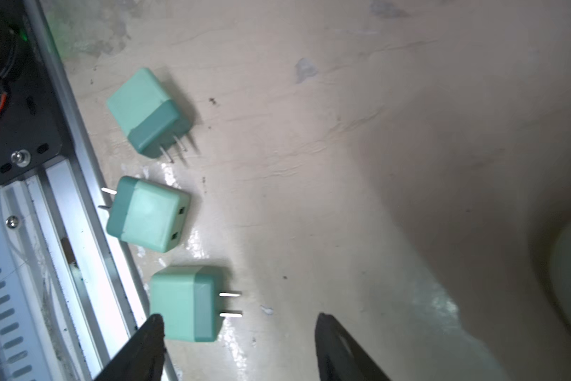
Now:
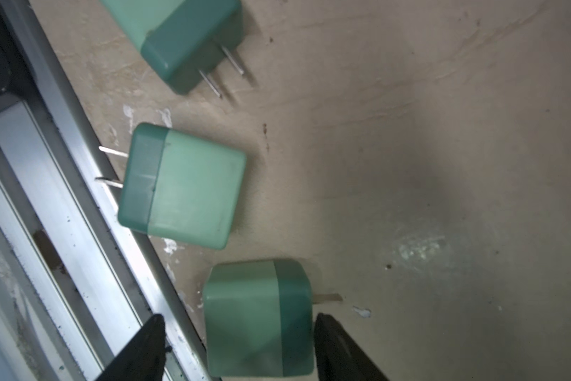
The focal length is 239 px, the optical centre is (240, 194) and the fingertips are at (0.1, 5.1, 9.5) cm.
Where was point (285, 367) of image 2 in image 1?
[195, 335]
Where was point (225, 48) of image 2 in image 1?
[174, 136]
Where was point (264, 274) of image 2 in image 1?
[188, 272]
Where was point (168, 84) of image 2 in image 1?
[142, 155]
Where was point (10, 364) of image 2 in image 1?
[35, 323]
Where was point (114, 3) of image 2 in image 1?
[115, 114]
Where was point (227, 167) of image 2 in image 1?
[168, 202]
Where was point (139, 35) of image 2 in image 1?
[126, 130]
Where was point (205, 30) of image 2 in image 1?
[161, 128]
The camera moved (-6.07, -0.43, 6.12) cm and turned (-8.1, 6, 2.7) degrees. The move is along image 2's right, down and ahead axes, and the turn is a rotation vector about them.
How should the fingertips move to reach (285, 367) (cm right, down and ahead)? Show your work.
Match in image 1: (195, 335)
Lens distortion: small
Without the rotation = (195, 335) rotated by (8.1, -6, -2.7) degrees = (178, 298)
Parallax in x = 178 - 285 = -107 px
Pixels from centre = 178 - 240 = -62 px
Depth = (focal length * move right - pixels from centre * move ahead) / parallax = (239 * (-6.07) - (-62) * 6.12) / (-107) = (-1450.73 - (-379.44)) / (-107) = -1071.29 / (-107) = 10.0 cm
Right of the camera ~ 1.9 cm
Down from the camera ~ 6.8 cm
Offset = (right, down, depth) - fingertips = (1.9, 6.8, 10.0) - (0.1, 5.1, 9.5) = (1.8, 1.7, 0.5) cm
Between the fingers? maybe
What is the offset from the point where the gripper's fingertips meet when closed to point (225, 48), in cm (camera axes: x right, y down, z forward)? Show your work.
Match in image 1: (174, 136)
Lens distortion: small
Without the rotation = (174, 136) rotated by (8.1, -6, -2.7) degrees = (139, 100)
Parallax in x = 139 - 225 = -86 px
Pixels from centre = 139 - 240 = -101 px
Depth = (focal length * move right - pixels from centre * move ahead) / parallax = (239 * (-6.07) - (-101) * 6.12) / (-86) = (-1450.73 - (-618.12)) / (-86) = -832.61 / (-86) = 9.7 cm
Right of the camera ~ -0.6 cm
Down from the camera ~ -5.5 cm
Offset = (right, down, depth) - fingertips = (-0.6, -5.5, 9.7) - (0.1, 5.1, 9.5) = (-0.7, -10.6, 0.2) cm
Between the fingers? no
